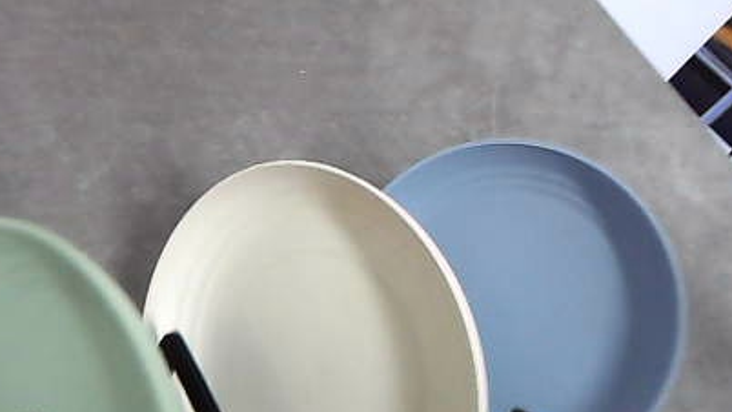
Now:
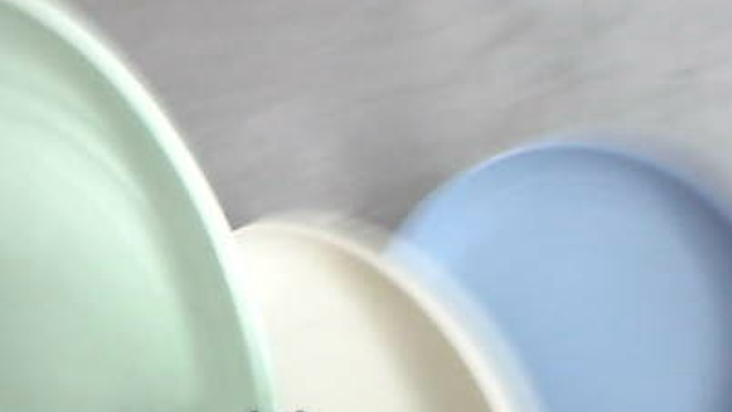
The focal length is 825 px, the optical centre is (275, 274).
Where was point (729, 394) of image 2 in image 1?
[632, 340]
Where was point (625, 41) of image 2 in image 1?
[556, 95]
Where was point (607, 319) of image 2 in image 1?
[536, 284]
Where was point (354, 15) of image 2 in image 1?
[328, 47]
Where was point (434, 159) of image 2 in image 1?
[392, 171]
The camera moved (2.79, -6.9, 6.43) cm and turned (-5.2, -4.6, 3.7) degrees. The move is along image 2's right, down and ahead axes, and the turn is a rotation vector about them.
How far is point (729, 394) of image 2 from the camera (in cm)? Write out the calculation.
In image 1: (632, 340)
Lens distortion: small
With the camera's turn undone = (632, 340) rotated by (5.2, 4.6, -3.7) degrees = (714, 240)
Disparity in y = 240 - 394 = -154 px
Pixels from centre = 240 - 274 = -34 px
Depth = (focal length * move down - pixels from centre * move ahead) / disparity = (825 * (-6.9) - (-34) * 6.43) / (-154) = (-5692.5 - (-218.62)) / (-154) = -5473.88 / (-154) = 35.5 cm
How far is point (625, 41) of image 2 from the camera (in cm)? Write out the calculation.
In image 1: (556, 95)
Lens distortion: small
With the camera's turn undone = (556, 95) rotated by (5.2, 4.6, -3.7) degrees = (625, -13)
Disparity in y = -13 - 41 = -54 px
Pixels from centre = -13 - 274 = -287 px
Depth = (focal length * move down - pixels from centre * move ahead) / disparity = (825 * (-6.9) - (-287) * 6.43) / (-54) = (-5692.5 - (-1845.41)) / (-54) = -3847.09 / (-54) = 71.2 cm
